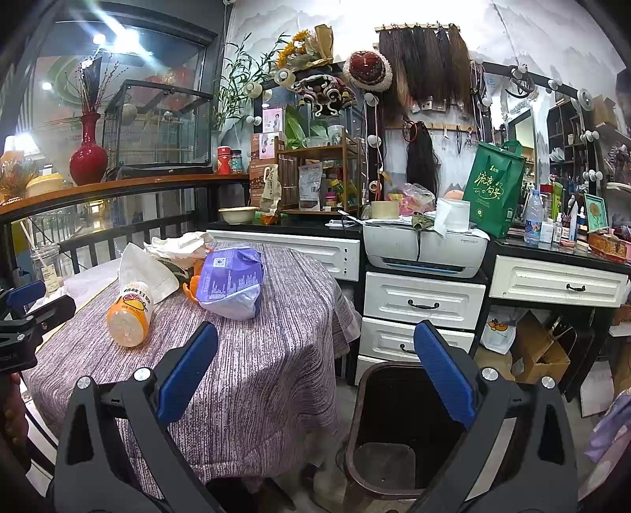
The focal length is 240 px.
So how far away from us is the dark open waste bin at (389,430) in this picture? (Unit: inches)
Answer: approx. 19.4 in
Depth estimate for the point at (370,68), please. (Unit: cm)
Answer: approx. 79.2 cm
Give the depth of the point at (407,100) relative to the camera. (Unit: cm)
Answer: approx. 93.0 cm
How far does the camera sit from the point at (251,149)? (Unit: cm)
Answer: approx. 125.6 cm
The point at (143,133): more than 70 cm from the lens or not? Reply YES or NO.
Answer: YES
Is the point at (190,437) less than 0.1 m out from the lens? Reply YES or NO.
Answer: NO
